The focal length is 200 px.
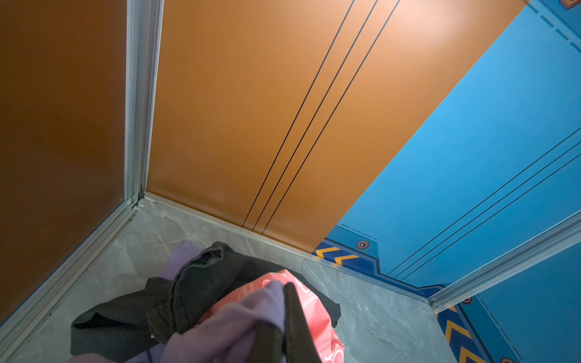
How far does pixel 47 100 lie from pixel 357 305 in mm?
844

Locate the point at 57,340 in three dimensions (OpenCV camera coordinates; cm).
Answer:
(-38.4, 25.8, 34.4)

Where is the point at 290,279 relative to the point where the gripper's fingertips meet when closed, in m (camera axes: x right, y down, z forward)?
(0.006, 0.033, 0.087)

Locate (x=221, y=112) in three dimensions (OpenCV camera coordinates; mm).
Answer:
(-152, -148, 493)

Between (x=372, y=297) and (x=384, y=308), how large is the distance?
5.0cm

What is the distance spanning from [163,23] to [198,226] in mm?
472

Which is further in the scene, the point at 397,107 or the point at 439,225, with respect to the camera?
the point at 439,225

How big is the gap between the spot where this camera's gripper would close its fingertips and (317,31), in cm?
44.2

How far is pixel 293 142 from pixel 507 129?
0.504 metres

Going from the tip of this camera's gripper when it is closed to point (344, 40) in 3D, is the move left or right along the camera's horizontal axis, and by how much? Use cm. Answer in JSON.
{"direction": "right", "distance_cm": 11.9}

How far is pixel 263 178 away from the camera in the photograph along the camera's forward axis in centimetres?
59.0

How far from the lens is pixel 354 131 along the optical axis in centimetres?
49.9

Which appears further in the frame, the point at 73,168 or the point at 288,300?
the point at 73,168

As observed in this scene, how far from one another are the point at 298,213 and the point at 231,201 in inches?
8.46

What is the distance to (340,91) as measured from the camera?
1.481ft

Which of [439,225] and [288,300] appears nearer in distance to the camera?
[288,300]

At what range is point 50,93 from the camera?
286 millimetres

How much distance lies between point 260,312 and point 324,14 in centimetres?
45.9

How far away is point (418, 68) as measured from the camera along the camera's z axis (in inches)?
16.50

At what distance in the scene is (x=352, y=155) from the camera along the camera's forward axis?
534 millimetres

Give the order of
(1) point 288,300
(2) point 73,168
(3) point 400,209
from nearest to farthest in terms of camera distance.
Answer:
(1) point 288,300
(2) point 73,168
(3) point 400,209

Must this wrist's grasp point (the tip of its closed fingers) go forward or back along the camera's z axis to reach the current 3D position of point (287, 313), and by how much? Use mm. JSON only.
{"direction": "back", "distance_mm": 20}

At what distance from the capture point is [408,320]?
0.718 m

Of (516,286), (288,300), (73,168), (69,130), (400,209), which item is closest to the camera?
(288,300)

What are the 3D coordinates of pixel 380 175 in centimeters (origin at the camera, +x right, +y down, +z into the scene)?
(26.6, -0.7, 56.3)

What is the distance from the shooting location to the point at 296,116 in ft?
1.599

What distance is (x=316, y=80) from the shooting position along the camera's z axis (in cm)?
44.1
